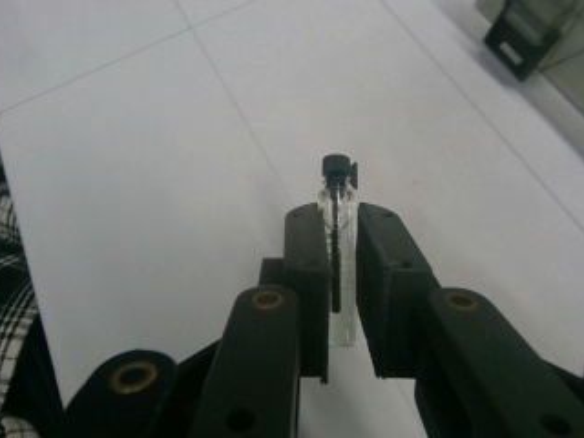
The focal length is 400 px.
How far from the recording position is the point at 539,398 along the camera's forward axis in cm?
4.8

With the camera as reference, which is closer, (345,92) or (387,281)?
(387,281)

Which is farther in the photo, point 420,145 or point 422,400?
point 420,145

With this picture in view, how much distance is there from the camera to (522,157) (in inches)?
6.39

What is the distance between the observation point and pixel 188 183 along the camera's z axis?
0.172 meters

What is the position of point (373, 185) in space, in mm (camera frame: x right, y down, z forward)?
(34, -14, 164)

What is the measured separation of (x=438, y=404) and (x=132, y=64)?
20.2 cm

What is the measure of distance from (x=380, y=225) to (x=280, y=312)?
0.036m

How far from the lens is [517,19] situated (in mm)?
159

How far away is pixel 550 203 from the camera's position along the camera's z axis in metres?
0.154

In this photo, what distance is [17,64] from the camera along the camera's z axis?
20.6 cm

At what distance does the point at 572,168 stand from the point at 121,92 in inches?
8.06

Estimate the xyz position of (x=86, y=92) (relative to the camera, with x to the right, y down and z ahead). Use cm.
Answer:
(-10.0, -6.2, 19.5)

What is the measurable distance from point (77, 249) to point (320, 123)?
116 mm

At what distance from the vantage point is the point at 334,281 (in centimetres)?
9.1

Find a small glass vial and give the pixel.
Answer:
(336, 247)

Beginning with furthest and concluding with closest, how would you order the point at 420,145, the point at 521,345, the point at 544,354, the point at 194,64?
the point at 194,64 > the point at 420,145 > the point at 544,354 > the point at 521,345

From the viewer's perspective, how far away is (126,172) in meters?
0.177
